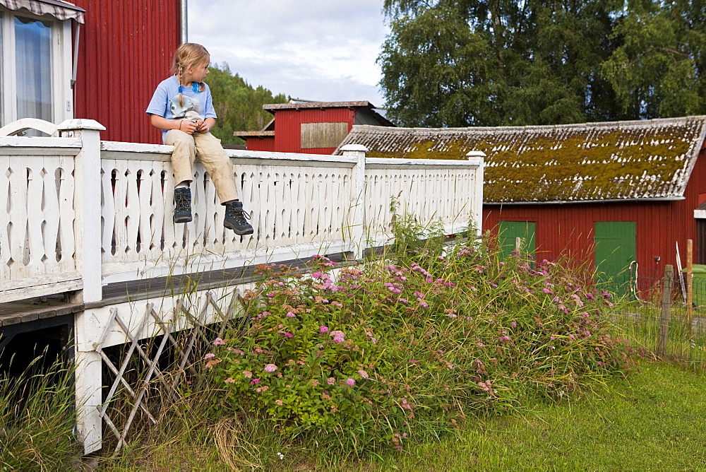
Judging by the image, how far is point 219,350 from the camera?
16.0 ft

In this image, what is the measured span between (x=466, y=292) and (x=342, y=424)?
2461mm

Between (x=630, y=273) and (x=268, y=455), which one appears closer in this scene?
(x=268, y=455)

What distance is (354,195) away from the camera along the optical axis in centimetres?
700

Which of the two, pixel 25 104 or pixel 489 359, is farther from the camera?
pixel 25 104

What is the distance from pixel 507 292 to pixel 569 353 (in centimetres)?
87

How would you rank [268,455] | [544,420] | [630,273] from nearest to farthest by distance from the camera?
[268,455]
[544,420]
[630,273]

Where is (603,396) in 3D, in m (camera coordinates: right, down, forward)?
(2.18, 1.40, 6.21)

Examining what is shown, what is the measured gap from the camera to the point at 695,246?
20.3 metres

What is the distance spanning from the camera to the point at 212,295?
518 cm

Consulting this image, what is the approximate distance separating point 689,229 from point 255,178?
1719cm

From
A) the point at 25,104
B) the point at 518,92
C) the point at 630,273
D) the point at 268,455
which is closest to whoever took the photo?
the point at 268,455

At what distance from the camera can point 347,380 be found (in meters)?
4.42

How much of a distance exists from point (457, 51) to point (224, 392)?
3013 cm

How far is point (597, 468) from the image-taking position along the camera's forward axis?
15.5 ft

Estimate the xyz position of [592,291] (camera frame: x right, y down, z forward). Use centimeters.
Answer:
(252, 58, 747)

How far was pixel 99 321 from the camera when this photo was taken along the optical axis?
4398mm

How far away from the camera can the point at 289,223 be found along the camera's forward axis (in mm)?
6258

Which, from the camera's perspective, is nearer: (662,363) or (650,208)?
(662,363)

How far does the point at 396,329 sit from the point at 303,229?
1.36 metres

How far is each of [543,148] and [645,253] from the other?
4483 mm

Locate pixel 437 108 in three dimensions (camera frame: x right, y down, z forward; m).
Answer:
(4.13, -6.23, 34.78)

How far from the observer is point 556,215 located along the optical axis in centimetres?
1959
